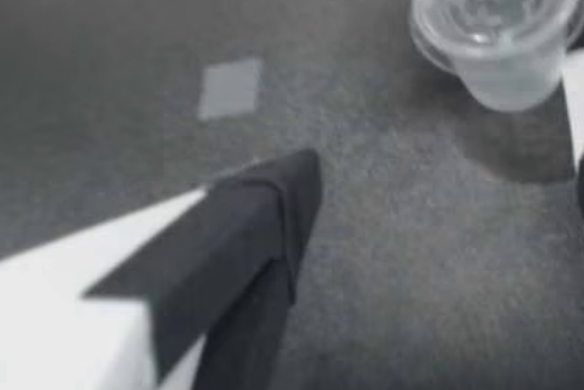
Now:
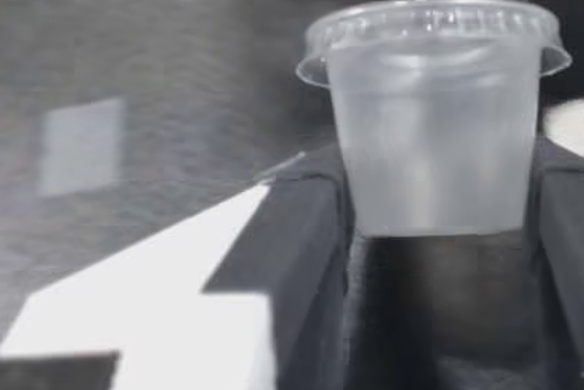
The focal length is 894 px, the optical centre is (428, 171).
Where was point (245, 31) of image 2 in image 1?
[351, 14]
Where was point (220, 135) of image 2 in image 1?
[332, 76]
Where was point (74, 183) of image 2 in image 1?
[227, 108]
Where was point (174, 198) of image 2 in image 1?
[299, 115]
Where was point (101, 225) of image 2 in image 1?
[246, 132]
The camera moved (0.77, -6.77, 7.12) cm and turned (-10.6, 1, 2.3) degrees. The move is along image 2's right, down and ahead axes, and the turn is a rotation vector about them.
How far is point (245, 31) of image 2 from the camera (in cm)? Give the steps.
In image 1: (351, 14)
Lens distortion: small
Corrected for the turn = (351, 14) rotated by (10.6, -1, -2.3) degrees = (321, -161)
Shift in y = -161 - 31 = -192 px
Pixels from centre = -161 - 171 = -332 px
Depth = (focal length * move down - pixels from centre * move ahead) / shift = (894 * (-6.77) - (-332) * 7.12) / (-192) = (-6052.38 - (-2363.84)) / (-192) = -3688.54 / (-192) = 19.2 cm
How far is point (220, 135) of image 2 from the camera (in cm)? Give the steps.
In image 1: (332, 76)
Lens distortion: small
Corrected for the turn = (332, 76) rotated by (10.6, -1, -2.3) degrees = (305, -92)
Shift in y = -92 - 135 = -227 px
Pixels from centre = -92 - 171 = -263 px
Depth = (focal length * move down - pixels from centre * move ahead) / shift = (894 * (-6.77) - (-263) * 7.12) / (-227) = (-6052.38 - (-1872.56)) / (-227) = -4179.82 / (-227) = 18.4 cm
